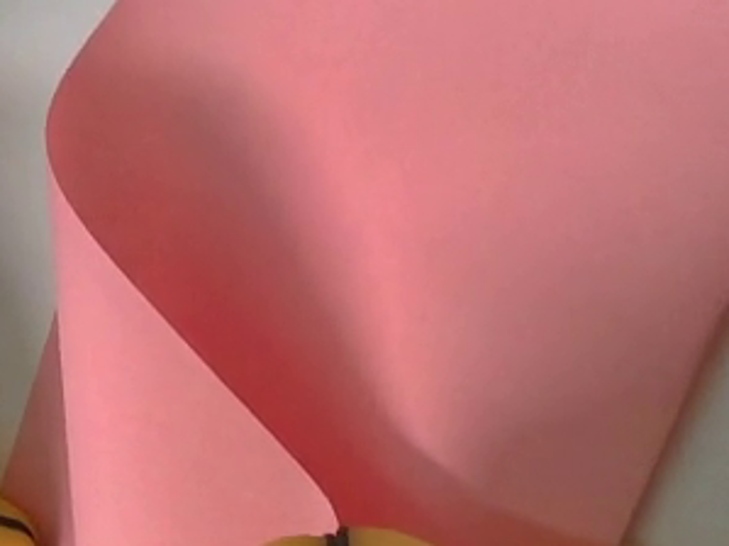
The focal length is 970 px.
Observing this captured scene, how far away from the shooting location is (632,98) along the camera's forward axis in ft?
0.304

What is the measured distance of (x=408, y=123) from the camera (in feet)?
0.353

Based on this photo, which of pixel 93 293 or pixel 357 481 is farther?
pixel 93 293

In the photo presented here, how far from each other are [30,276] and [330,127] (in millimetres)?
70

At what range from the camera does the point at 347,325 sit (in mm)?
110

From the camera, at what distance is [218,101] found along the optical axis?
0.414ft

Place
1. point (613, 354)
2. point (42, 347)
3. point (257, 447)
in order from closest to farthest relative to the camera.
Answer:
point (613, 354)
point (257, 447)
point (42, 347)

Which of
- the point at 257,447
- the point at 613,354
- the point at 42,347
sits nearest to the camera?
the point at 613,354

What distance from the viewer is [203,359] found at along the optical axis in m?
0.122

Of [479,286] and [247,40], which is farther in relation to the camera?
[247,40]

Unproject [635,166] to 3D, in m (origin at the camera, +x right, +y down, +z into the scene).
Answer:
(0.026, -0.010, 0.092)

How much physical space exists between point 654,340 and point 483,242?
0.065ft

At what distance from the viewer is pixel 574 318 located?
0.095m

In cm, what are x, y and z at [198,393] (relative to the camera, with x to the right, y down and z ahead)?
(-2.1, 1.5, 12.1)

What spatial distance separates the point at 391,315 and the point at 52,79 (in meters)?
0.083

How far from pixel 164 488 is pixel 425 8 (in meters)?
0.067

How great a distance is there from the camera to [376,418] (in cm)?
10.7

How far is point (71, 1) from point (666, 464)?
117mm

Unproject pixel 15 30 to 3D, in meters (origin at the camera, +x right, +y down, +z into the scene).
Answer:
(-0.061, -0.043, 0.165)

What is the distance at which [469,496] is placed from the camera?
10.1cm

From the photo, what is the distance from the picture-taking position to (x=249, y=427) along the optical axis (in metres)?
0.117

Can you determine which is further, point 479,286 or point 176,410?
point 176,410
